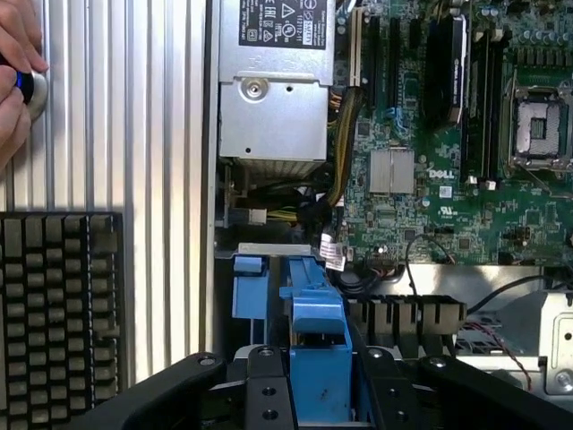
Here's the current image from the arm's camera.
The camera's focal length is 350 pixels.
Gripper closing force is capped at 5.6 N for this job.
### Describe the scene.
A gripper reaches over an open computer chassis, with blue plastic parts between its dark fingers. A green Dell circuit board and a silver power supply sit inside the chassis. To the left, a black keyboard lies on a ridged metallic surface, and a hand holds a small round object near the top corner.

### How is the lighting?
The light is bright enough to see the parts clearly, with shiny reflections on the ridged metal at the left.

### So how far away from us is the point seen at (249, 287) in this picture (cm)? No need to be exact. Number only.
22

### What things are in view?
An open computer with a green circuit board, a metal power supply, blue plastic parts, cables, a black keyboard, part of a person's hand and a dark gripper.

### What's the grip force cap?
5.6 N

